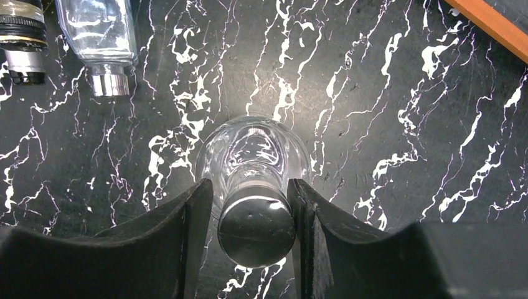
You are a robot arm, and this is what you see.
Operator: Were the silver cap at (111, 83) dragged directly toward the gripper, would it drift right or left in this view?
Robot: right
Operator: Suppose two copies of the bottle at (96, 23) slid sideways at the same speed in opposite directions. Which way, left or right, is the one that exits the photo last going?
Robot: right
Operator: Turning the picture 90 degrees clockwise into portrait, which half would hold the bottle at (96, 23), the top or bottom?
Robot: top
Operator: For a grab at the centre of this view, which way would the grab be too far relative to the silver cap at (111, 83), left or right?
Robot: right
